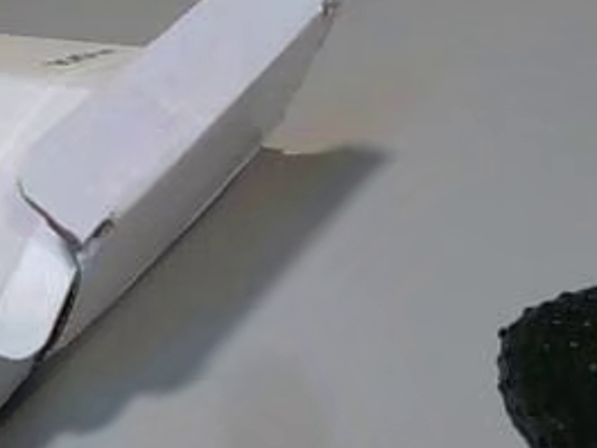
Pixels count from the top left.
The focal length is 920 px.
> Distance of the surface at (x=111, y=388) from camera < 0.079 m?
No.
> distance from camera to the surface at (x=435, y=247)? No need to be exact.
21 cm.
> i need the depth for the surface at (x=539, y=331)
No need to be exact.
10 cm.
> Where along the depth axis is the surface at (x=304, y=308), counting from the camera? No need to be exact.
20 cm.
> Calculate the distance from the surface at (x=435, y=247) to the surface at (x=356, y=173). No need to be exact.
4 cm.
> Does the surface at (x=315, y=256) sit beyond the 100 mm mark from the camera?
Yes.
